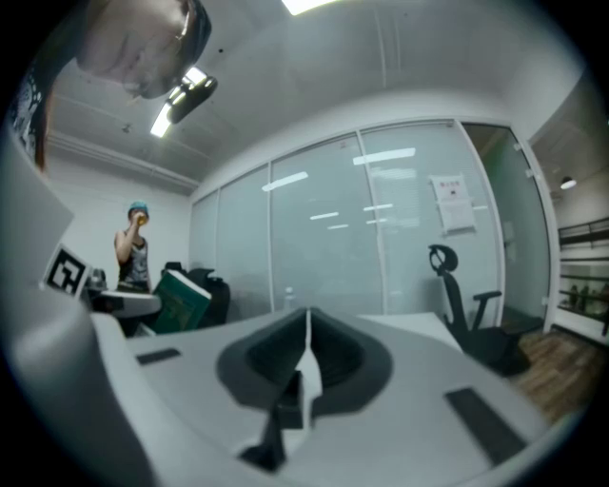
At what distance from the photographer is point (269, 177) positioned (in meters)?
1.659

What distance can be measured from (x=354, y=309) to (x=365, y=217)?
781mm

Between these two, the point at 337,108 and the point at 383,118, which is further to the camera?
the point at 337,108

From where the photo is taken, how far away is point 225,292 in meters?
0.750

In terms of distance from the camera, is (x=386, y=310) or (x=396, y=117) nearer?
(x=386, y=310)

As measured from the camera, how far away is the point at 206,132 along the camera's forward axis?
2.111 meters

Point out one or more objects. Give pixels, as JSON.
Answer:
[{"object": "person", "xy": [134, 249]}, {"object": "office chair", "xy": [456, 302]}, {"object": "pack", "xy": [178, 301]}]

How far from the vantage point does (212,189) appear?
2.241m

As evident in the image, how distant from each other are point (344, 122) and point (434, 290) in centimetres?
185.3

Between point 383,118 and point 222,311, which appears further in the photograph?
point 383,118

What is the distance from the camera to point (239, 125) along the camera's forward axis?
213.7 cm

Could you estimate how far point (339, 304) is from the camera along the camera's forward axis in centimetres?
115.7

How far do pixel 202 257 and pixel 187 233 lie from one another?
95.9cm

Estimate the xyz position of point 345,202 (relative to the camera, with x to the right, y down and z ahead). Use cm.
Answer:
(34.5, -33.4, 123.0)

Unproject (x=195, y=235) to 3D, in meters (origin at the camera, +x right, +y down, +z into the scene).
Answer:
(-2.204, -0.083, 2.412)

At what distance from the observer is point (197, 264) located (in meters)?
2.277

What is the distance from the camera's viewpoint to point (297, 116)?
5.295 feet

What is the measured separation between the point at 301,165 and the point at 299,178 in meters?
0.156
